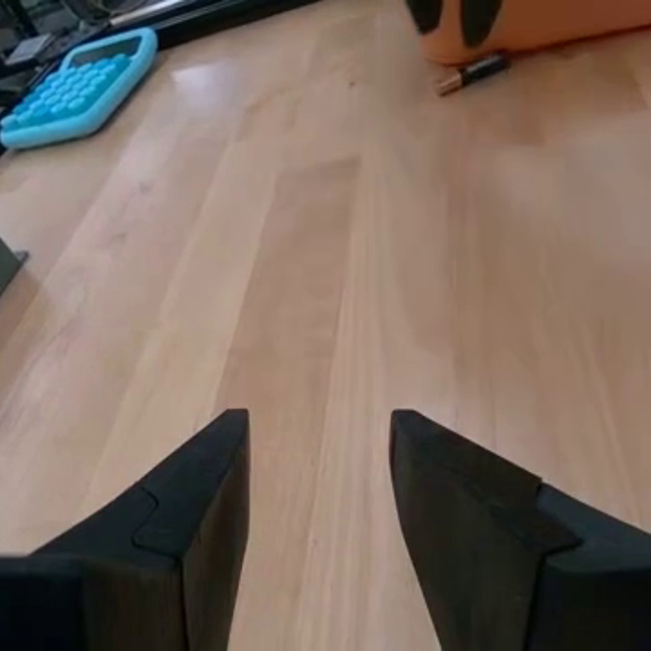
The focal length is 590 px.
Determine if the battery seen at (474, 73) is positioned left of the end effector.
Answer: nope
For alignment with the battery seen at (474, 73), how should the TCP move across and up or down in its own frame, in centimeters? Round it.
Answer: Go 10 cm right and 8 cm up.
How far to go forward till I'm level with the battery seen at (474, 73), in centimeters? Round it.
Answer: Estimated 27 cm.
